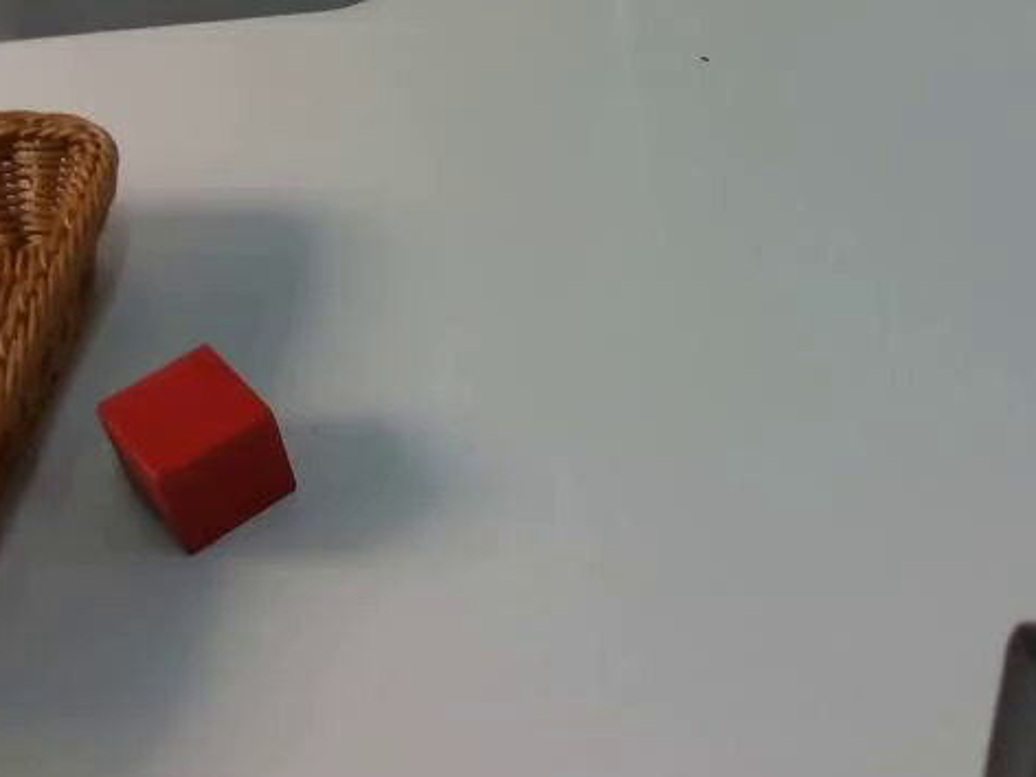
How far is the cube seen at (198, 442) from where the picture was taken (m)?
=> Around 0.496 meters.
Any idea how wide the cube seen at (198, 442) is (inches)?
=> Around 2.1 inches.
